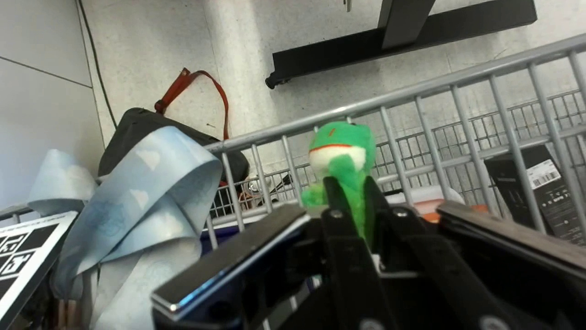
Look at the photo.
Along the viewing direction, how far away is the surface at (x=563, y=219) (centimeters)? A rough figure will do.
From the viewpoint of this photo, the surface at (x=563, y=219) is 60 cm away.
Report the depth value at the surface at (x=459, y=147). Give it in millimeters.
The camera sees the surface at (x=459, y=147) at a depth of 812 mm.
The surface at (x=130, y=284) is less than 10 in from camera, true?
Yep.
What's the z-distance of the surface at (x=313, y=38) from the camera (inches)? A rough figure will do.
The estimated depth of the surface at (x=313, y=38) from the camera is 36 in.
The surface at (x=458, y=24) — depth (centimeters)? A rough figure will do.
The camera is separated from the surface at (x=458, y=24) by 78 cm.
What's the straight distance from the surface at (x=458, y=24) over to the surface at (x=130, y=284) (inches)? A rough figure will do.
Between the surface at (x=458, y=24) and the surface at (x=130, y=284), the distance is 33 in.
